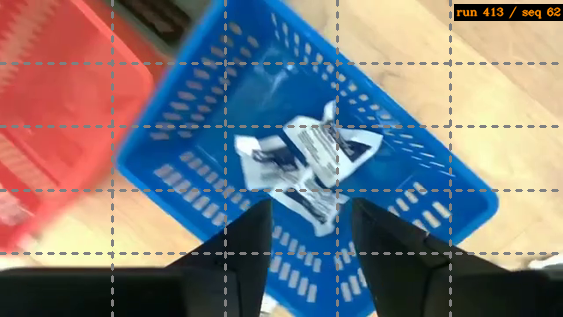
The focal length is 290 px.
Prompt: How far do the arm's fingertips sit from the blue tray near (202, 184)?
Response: 0.088 meters

